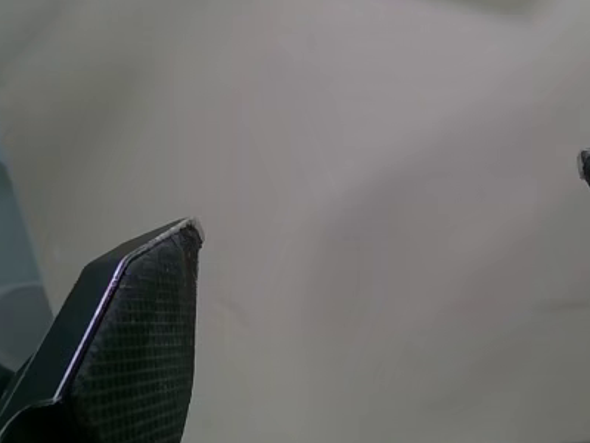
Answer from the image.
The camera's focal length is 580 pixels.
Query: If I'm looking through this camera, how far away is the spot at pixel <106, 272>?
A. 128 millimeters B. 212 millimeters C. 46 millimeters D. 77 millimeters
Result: D
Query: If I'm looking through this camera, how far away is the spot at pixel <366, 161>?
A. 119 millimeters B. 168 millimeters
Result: B
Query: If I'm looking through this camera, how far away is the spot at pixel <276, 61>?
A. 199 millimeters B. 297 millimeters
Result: A
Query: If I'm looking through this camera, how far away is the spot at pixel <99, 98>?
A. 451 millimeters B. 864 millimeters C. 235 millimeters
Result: C
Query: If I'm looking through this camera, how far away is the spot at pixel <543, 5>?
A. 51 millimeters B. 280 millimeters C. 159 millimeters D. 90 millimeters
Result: C
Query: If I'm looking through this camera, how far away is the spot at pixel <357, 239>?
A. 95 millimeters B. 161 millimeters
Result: B
